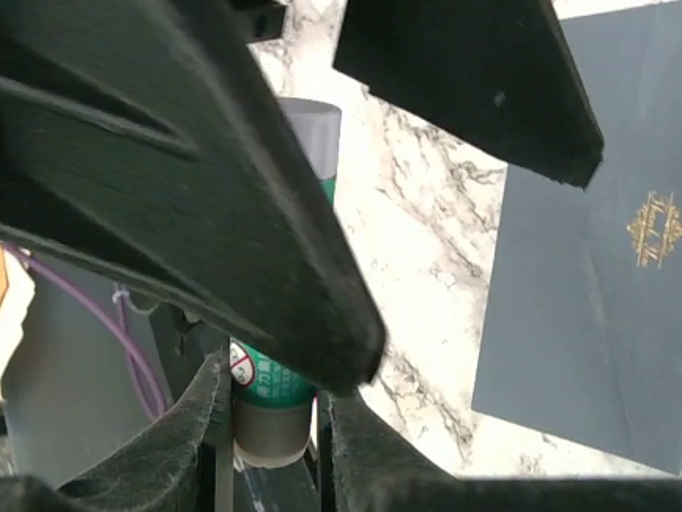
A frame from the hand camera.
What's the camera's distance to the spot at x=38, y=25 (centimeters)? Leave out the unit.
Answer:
8.1
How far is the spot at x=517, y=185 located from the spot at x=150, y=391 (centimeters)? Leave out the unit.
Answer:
39.9
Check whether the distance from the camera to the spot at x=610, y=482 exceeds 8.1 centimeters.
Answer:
no
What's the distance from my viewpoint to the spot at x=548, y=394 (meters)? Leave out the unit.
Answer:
0.328
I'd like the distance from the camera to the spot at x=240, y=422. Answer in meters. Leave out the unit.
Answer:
0.099
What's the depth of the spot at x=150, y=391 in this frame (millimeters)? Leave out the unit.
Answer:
579
